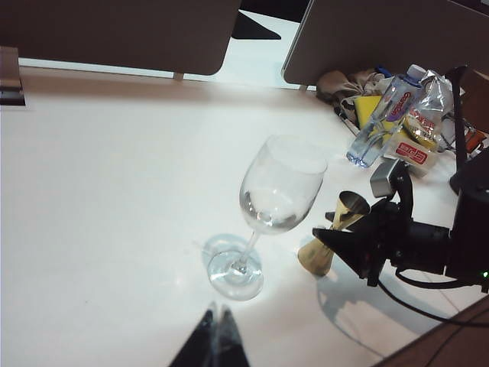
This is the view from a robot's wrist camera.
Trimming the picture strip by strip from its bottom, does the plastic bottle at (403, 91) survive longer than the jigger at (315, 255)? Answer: Yes.
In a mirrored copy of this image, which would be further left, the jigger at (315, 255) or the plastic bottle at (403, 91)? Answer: The plastic bottle.
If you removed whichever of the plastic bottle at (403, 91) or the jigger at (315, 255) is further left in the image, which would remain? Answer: The plastic bottle.
